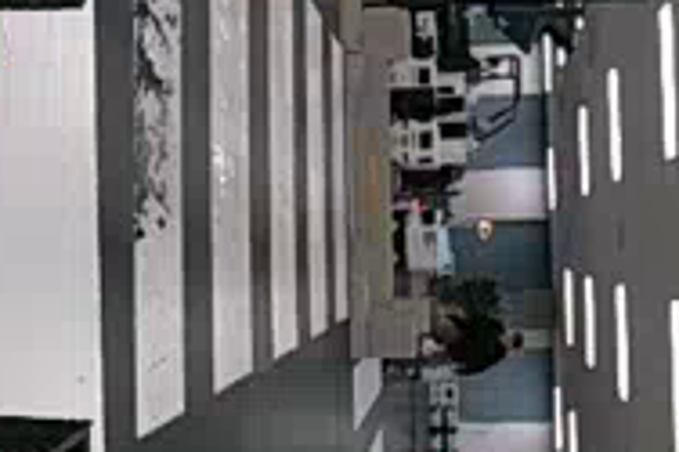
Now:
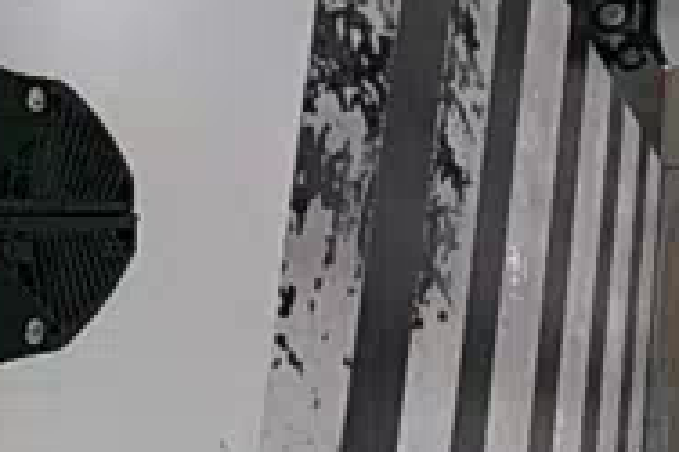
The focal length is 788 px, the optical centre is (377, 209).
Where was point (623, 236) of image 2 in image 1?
[315, 122]
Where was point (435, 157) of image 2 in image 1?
[136, 72]
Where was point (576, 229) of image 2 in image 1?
[273, 122]
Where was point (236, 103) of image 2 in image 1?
[55, 132]
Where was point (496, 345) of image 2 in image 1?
[213, 241]
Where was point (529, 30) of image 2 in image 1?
out of view
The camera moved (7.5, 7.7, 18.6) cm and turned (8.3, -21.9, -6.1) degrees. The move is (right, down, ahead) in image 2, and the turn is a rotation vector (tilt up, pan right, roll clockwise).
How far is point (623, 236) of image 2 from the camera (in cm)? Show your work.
Same point in image 1: (315, 122)
Lens distortion: small
With the camera's turn undone = (315, 122) rotated by (-8.3, 21.9, 6.1) degrees = (627, 247)
Shift in y = 247 - 236 = 11 px
Pixels from centre = 247 - 209 = 38 px
Depth = (focal length * move down - pixels from centre * move ahead) / shift = (788 * 7.7 - 38 * 18.6) / 11 = (6067.6 - 706.8) / 11 = 5360.8 / 11 = 487.3 cm
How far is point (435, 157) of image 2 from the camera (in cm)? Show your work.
Same point in image 1: (136, 72)
Lens distortion: small
With the camera's turn undone = (136, 72) rotated by (-8.3, 21.9, 6.1) degrees = (455, 184)
Shift in y = 184 - 157 = 27 px
Pixels from centre = 184 - 209 = -25 px
Depth = (focal length * move down - pixels from centre * move ahead) / shift = (788 * 7.7 - (-25) * 18.6) / 27 = (6067.6 - (-465)) / 27 = 6532.6 / 27 = 241.9 cm
